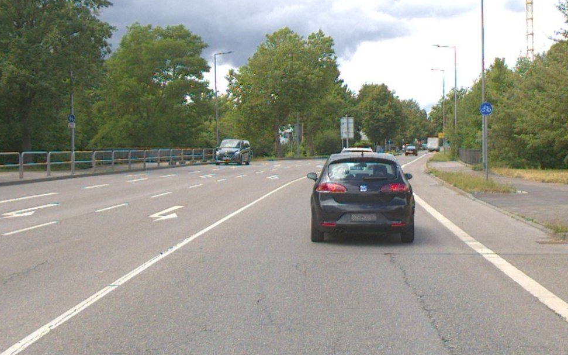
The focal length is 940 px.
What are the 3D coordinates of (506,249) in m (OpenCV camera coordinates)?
(3.47, 1.07, 14.59)

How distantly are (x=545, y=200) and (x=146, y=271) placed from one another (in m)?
16.8

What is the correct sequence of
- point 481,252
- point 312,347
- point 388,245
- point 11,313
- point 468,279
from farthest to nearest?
point 388,245, point 481,252, point 468,279, point 11,313, point 312,347

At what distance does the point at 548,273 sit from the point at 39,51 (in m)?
41.5

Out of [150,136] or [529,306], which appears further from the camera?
[150,136]

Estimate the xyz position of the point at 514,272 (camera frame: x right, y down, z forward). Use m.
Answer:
(2.87, 1.14, 11.64)

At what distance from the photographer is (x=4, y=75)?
155 feet

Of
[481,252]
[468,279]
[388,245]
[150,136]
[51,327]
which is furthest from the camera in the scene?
[150,136]

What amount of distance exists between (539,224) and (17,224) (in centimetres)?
1049

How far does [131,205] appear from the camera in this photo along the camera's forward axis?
84.2ft

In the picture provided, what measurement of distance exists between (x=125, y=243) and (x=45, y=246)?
1.28 m

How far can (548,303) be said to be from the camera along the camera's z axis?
9.39m

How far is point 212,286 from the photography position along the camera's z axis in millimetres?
10639

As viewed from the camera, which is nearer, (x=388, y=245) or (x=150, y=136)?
(x=388, y=245)

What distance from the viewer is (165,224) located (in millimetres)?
19427

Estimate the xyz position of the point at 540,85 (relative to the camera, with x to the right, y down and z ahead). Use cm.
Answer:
(1382, -470, 5003)

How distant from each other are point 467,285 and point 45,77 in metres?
41.4

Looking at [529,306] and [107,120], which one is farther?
[107,120]

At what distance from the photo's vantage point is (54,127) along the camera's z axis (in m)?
54.8

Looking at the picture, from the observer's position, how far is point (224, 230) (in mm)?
18014

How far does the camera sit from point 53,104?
49.2 metres

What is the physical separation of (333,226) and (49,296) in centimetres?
572

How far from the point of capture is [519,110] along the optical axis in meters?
45.4
